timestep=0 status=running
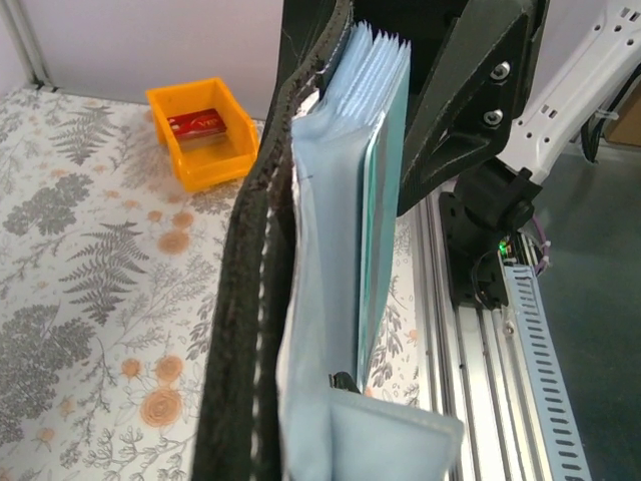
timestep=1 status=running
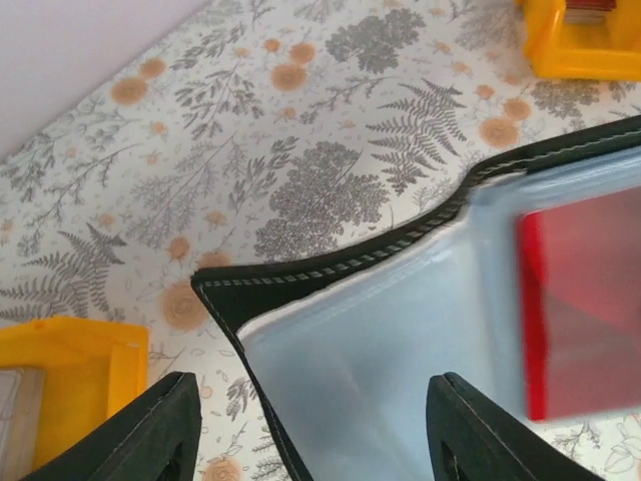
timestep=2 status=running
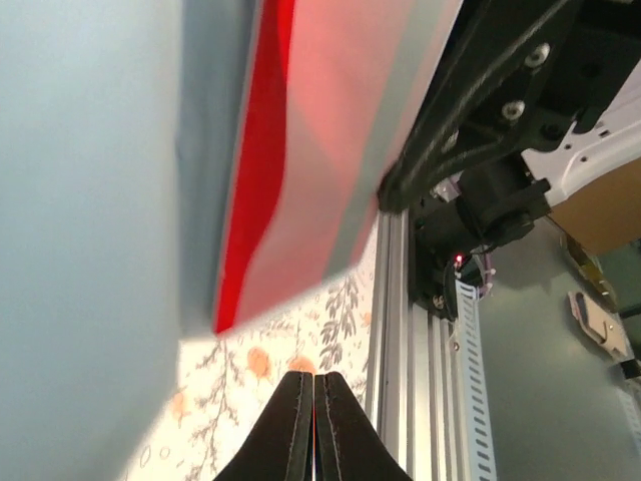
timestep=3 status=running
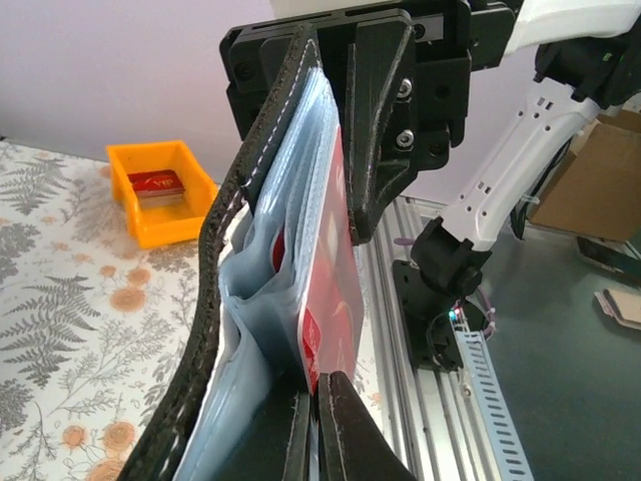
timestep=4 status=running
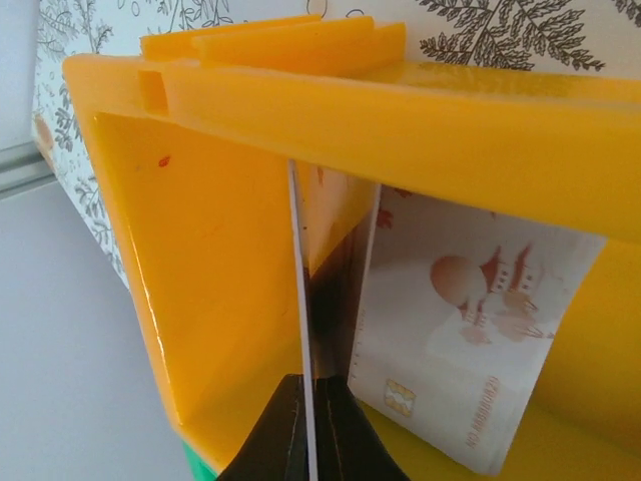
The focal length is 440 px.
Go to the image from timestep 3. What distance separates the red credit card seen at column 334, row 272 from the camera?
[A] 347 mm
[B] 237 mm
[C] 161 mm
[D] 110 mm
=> [D] 110 mm
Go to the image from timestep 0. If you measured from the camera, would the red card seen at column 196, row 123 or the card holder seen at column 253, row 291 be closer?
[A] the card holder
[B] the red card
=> [A] the card holder
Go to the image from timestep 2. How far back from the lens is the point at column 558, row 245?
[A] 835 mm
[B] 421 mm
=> [A] 835 mm
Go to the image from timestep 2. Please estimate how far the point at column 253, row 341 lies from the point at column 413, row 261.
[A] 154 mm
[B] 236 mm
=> [B] 236 mm
